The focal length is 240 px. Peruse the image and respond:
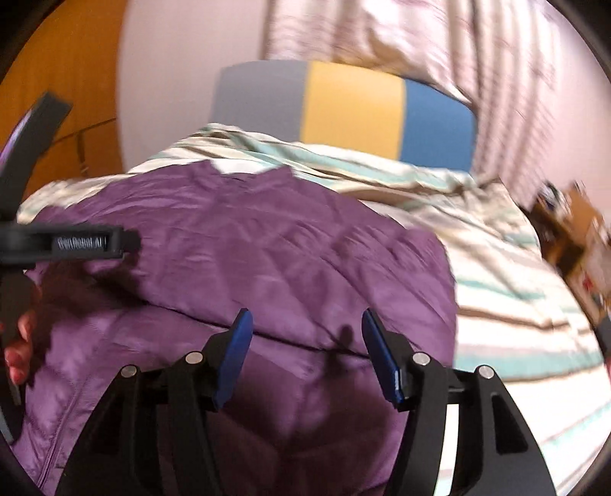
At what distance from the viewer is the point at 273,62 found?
27.95 inches

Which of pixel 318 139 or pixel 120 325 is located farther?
pixel 318 139

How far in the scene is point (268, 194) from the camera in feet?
0.979

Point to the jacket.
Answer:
(267, 237)

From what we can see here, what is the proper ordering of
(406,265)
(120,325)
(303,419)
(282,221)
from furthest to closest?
(282,221)
(406,265)
(120,325)
(303,419)

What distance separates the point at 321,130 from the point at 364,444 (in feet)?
2.954

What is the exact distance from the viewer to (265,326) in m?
0.142

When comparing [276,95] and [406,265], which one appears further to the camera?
[276,95]

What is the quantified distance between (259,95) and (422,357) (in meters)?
0.962

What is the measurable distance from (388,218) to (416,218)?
3.78 inches

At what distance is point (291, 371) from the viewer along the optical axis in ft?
0.417

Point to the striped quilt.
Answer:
(515, 305)

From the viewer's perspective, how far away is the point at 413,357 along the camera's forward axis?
70 mm

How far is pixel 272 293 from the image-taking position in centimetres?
15.2

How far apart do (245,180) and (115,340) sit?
0.278 m

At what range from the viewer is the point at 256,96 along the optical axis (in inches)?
29.27

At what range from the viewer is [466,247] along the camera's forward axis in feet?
0.932

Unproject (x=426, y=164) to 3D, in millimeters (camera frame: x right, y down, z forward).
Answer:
(498, -375, 824)

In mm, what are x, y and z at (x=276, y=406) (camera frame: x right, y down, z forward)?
(-16, 81, 106)
